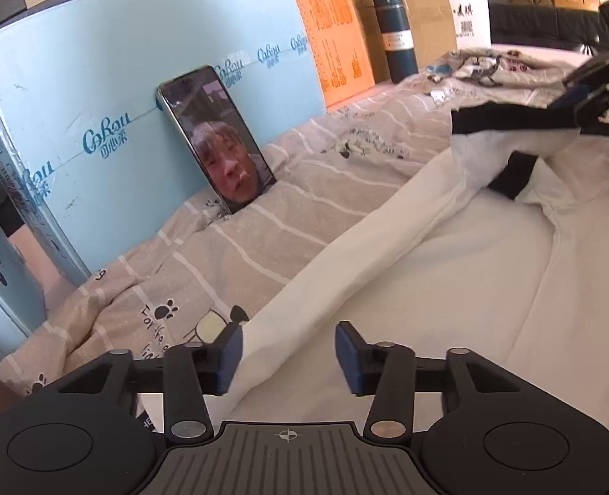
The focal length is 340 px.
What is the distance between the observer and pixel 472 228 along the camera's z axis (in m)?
0.221

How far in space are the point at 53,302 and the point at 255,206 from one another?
10.74 inches

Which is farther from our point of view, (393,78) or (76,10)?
(393,78)

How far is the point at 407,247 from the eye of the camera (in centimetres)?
20.8

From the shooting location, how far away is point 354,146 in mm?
369

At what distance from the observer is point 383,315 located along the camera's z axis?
187 millimetres

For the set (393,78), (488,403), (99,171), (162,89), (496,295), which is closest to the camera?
(488,403)

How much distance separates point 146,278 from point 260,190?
0.157 metres

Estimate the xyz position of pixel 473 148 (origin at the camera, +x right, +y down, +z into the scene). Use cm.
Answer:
(12.9, -7.5, 22.9)

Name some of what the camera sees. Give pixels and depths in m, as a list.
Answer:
- white garment (447,252): 0.209 m

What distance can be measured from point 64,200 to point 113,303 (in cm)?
9.6

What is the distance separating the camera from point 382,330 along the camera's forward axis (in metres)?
0.178

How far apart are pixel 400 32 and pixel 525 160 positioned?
53.0cm

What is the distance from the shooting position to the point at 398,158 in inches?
13.72

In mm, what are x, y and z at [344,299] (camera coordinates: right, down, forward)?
(21, 27, 179)

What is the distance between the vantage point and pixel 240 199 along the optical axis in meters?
0.341

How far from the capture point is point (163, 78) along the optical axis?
0.287 metres

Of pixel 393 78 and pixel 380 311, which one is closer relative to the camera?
pixel 380 311
